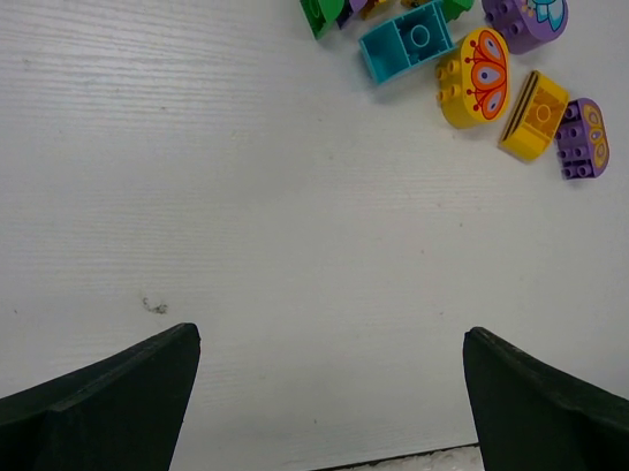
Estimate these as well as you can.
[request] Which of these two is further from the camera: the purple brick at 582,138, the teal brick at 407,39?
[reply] The purple brick lies farther out.
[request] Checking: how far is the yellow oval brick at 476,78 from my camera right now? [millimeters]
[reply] 309 mm.
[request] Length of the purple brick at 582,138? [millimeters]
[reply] close to 60 mm
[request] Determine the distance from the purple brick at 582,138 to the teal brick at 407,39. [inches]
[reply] approx 6.4 in
